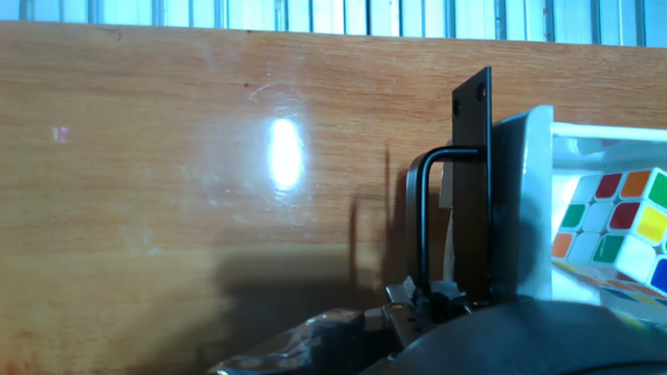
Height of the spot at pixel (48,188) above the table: 0.0cm
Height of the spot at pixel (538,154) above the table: 21.4cm
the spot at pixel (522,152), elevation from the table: 21.2cm
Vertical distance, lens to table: 36.2cm
